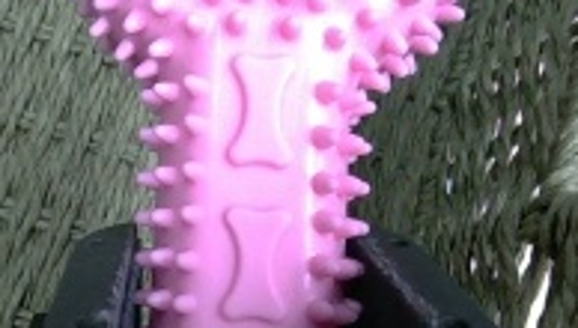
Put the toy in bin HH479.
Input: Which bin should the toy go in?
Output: HH479
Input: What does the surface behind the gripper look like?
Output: It has a woven, wicker-like texture in dark greenish grey.
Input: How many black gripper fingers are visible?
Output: Two
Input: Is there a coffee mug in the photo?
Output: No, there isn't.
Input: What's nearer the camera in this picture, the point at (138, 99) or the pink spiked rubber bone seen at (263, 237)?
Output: The nearer one is the pink spiked rubber bone seen at (263, 237).
